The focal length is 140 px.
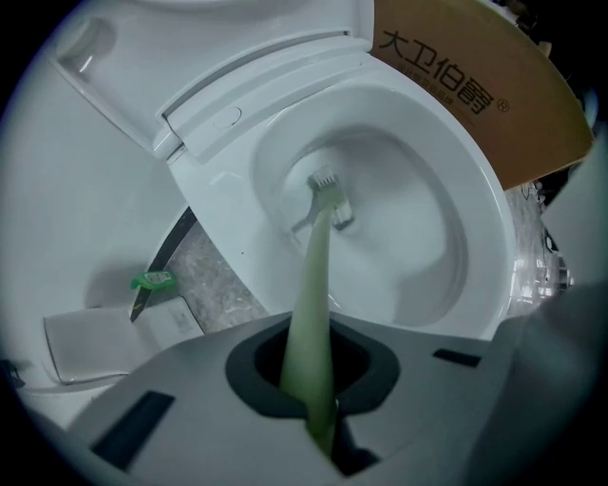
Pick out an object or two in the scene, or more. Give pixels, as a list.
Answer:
- bowl (447, 237)
- toilet brush (315, 294)

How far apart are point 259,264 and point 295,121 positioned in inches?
6.79

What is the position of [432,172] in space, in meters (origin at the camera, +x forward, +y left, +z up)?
(0.178, -0.212, 0.117)

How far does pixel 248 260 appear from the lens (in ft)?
0.374

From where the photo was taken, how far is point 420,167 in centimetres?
20.8

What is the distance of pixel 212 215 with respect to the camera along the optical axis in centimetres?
11.9

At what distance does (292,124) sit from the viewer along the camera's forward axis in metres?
0.147

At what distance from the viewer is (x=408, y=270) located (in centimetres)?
25.3

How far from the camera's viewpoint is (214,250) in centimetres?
55.7

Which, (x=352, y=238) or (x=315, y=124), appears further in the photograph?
(x=352, y=238)

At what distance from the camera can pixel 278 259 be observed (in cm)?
11.3

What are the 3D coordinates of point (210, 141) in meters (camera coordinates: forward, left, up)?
(0.114, 0.098, 0.104)

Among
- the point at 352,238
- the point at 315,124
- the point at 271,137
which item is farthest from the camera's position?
the point at 352,238

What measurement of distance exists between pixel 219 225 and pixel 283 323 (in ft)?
0.322

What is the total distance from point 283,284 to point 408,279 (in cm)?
26.4

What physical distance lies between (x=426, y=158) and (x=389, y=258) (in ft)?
0.666

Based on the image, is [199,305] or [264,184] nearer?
[264,184]

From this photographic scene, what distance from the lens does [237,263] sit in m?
0.114
